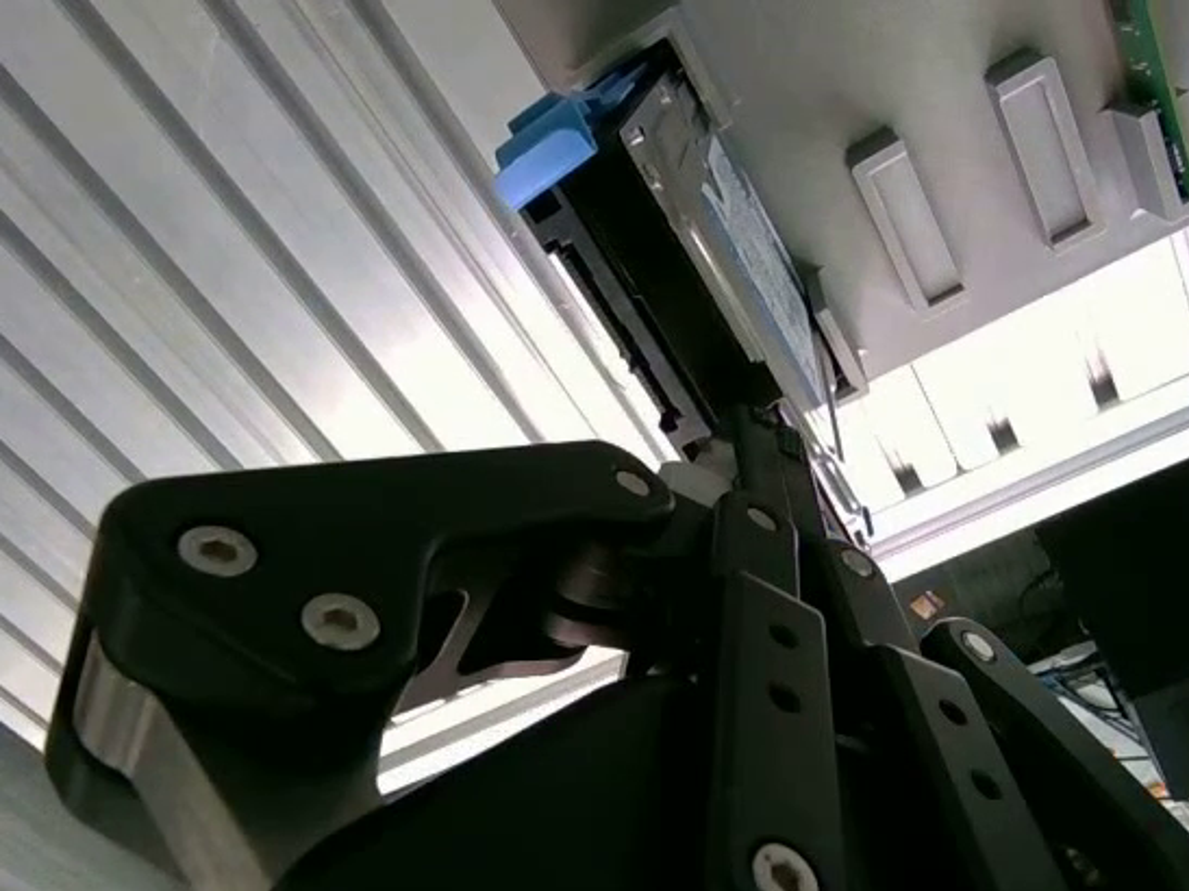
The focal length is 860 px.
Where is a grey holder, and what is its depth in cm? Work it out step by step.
Position in the image: (1031, 107)
Endpoints: (1014, 54), (1077, 239)
Size in the image = sqrt((1077 - 1014)**2 + (239 - 54)**2) = 195 px
Actual size ~ 6.0 cm
Distance = focal length * actual size / size in the image = 860 * 6.0 / 195 = 26.5 cm
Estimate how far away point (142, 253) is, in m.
0.308
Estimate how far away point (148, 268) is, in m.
0.311
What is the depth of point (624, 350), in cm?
15.8
